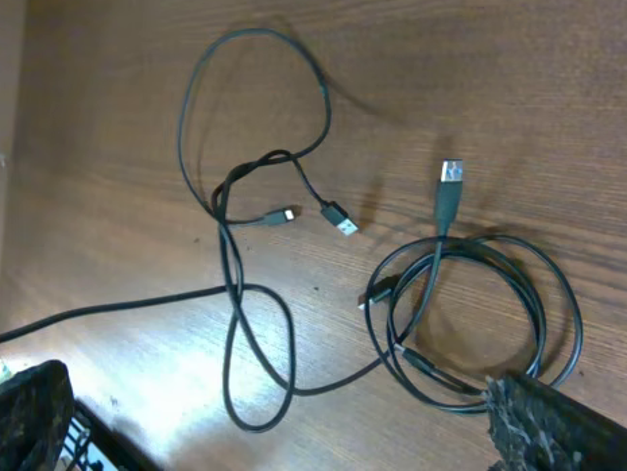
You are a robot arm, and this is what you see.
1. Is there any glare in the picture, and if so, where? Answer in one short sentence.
Yes, there is a bright glare on the surface toward the lower left.
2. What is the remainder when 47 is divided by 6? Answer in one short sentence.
The remainder is 5.
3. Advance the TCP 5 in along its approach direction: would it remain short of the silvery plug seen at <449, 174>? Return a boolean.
True
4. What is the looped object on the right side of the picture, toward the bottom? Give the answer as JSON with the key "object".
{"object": "coiled dark cable"}
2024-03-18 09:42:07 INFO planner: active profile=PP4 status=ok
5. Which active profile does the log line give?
PP4
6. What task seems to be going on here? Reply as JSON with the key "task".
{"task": "handling or untangling cables on a wooden surface"}
